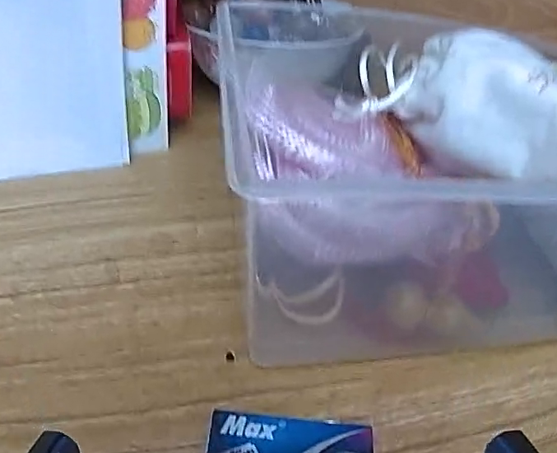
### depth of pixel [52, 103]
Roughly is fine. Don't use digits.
two hundred ten millimetres

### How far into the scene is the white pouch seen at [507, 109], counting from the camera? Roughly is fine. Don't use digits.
one hundred forty-nine millimetres

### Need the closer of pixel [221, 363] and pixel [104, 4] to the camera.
pixel [221, 363]

